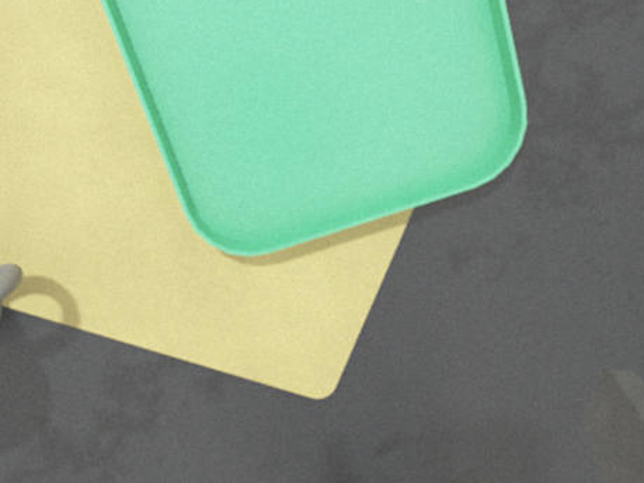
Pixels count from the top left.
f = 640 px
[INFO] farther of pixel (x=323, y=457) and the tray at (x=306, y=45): pixel (x=323, y=457)
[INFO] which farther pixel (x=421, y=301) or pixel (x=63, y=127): pixel (x=421, y=301)
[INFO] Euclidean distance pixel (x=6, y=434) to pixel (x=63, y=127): 20cm
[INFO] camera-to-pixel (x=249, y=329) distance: 39cm
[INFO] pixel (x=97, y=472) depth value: 41cm
